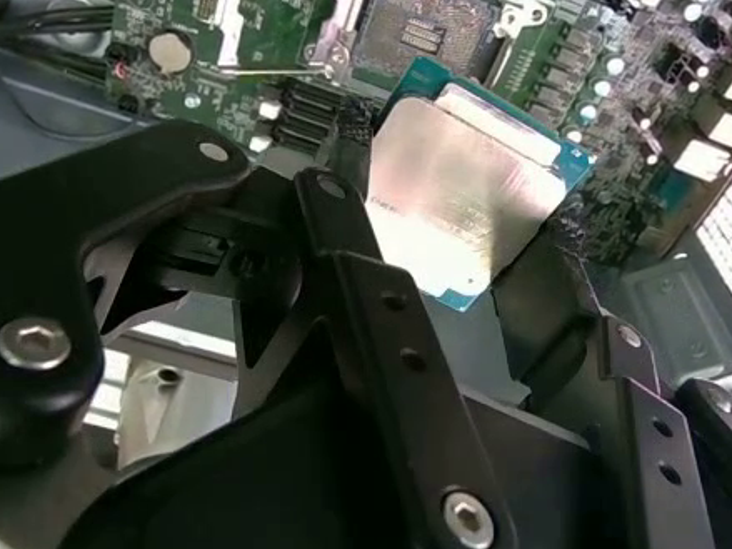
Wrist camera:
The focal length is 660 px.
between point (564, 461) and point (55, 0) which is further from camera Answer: Point (55, 0).
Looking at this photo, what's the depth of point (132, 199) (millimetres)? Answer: Roughly 89 millimeters.
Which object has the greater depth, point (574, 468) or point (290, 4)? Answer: Point (290, 4).
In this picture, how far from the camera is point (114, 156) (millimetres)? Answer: Roughly 94 millimeters.
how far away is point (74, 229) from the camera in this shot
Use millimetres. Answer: Roughly 80 millimeters.
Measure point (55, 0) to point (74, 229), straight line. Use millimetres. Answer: Roughly 309 millimeters.
